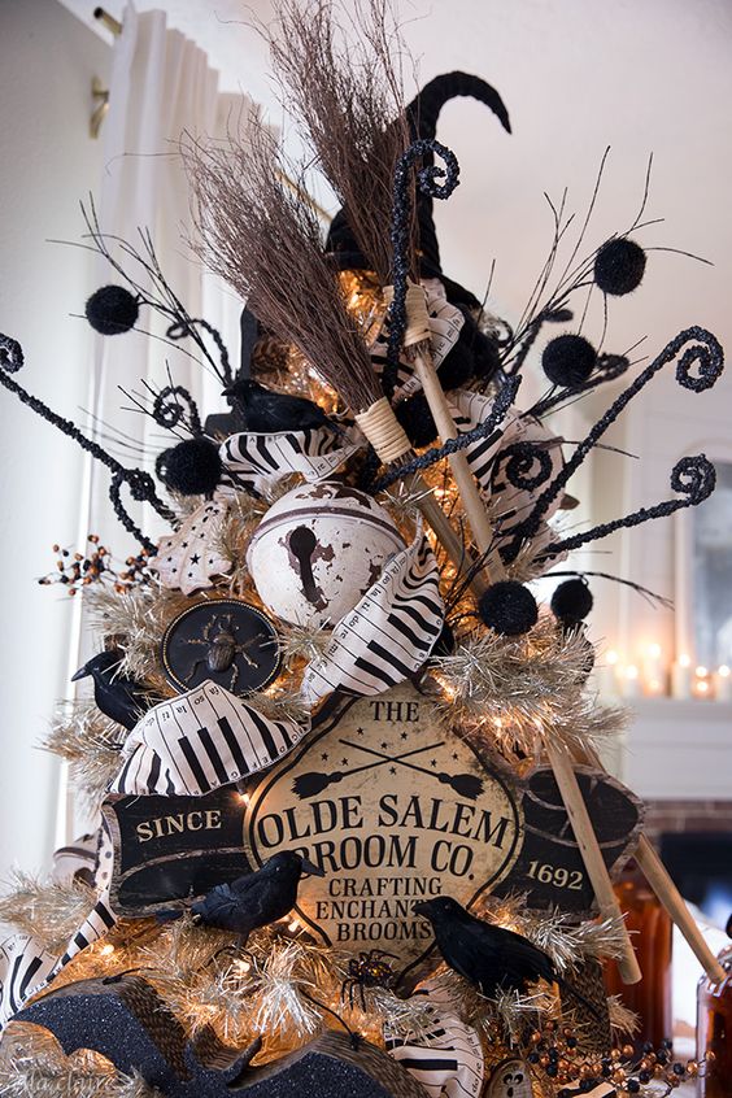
Query: Does the black and white striped ribbon seen at 201,744 measure less than 0.04 m from side to side?
Result: No.
Query: I'm curious how long the black crow figurine seen at 488,950 is.
Result: 0.20 m.
Query: Would you mind estimating how wide the wooden dowel stick seen at 592,855 is?
Result: 0.02 m.
Query: is the black witch hat seen at 425,218 thinner than 0.18 m across
Result: No.
Query: Tell me the distance between the black and white striped ribbon seen at 201,744 and the black witch hat seen at 425,218.
Result: 0.70 m.
